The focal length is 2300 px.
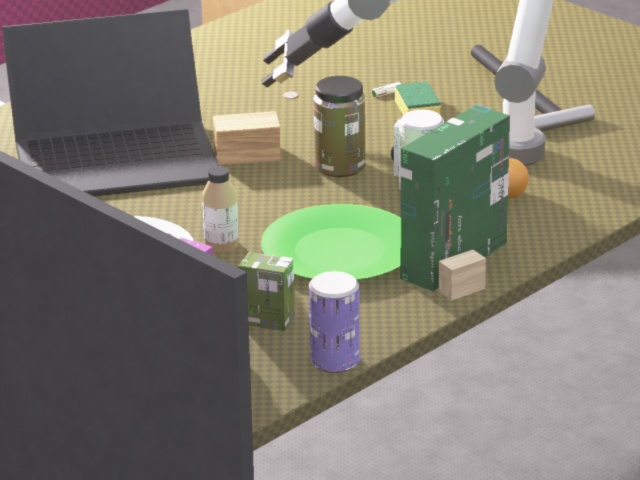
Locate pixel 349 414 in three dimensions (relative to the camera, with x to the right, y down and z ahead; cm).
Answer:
(5.6, 33.3, 438.3)

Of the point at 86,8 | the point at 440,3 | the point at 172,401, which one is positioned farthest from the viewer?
the point at 86,8

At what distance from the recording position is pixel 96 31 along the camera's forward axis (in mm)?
3685

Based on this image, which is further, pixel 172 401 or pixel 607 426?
pixel 607 426

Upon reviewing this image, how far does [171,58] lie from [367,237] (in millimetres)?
539

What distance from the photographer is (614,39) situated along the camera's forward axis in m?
3.987

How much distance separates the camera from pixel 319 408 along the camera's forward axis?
9.880ft

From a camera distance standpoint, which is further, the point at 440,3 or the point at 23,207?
the point at 440,3

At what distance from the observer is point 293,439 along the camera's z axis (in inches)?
169.75

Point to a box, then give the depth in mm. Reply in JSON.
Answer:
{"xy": [269, 290], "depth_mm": 3122}

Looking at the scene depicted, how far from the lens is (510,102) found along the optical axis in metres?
3.539

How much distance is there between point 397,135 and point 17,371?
700 mm

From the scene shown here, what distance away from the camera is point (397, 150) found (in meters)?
3.523

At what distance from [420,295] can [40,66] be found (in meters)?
0.815

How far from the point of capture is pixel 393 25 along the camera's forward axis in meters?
4.055

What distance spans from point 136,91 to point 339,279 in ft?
2.598

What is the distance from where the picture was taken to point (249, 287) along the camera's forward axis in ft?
10.271

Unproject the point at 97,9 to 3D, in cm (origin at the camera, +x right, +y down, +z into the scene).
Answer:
(-58.1, -60.1, 599.3)
